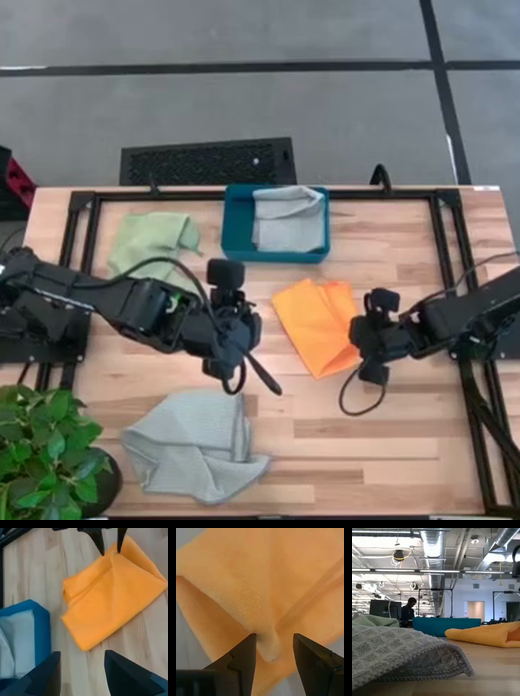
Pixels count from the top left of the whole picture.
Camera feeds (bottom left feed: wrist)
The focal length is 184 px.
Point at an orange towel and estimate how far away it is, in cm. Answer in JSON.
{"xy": [114, 594], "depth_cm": 37.0}
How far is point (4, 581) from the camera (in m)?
0.60
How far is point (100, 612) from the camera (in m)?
0.39
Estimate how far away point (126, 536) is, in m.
0.38
